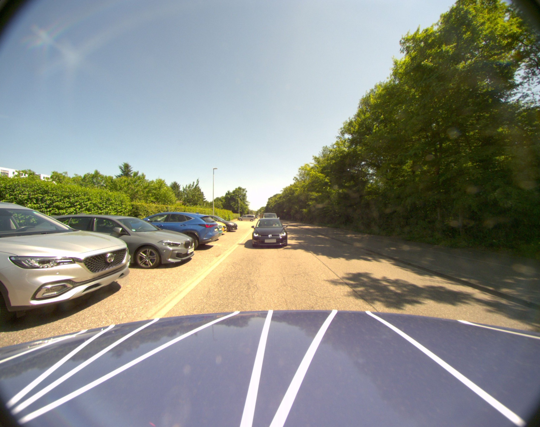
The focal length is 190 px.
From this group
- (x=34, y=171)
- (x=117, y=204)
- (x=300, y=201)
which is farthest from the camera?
(x=300, y=201)

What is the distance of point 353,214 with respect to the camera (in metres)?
26.8

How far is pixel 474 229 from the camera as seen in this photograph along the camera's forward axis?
29.8 feet

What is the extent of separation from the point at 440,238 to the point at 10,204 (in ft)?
63.9

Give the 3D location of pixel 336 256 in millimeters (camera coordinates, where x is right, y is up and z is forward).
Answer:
(2908, -1825, 8376)

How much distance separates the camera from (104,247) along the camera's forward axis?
360cm

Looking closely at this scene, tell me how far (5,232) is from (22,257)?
2198 millimetres

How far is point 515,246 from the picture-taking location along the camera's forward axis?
779 centimetres

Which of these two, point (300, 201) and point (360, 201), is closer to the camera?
point (360, 201)

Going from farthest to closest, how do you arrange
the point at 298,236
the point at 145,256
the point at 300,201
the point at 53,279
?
the point at 300,201
the point at 298,236
the point at 145,256
the point at 53,279

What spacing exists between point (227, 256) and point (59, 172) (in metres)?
42.0

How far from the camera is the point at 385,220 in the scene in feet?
62.6

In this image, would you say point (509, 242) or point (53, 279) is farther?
point (509, 242)

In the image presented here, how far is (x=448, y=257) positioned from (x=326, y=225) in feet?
66.6

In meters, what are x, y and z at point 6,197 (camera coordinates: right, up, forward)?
(-8.44, 0.56, 6.06)

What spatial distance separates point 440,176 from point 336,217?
16.4 metres

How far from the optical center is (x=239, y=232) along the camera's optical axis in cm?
1856

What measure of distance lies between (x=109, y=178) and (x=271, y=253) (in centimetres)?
1525

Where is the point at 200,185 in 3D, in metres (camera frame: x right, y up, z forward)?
(-10.99, 4.71, 29.34)

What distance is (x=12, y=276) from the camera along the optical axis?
232cm

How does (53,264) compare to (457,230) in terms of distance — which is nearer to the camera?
(53,264)

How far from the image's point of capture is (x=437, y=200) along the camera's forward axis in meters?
9.62

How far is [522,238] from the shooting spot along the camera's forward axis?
7745 millimetres
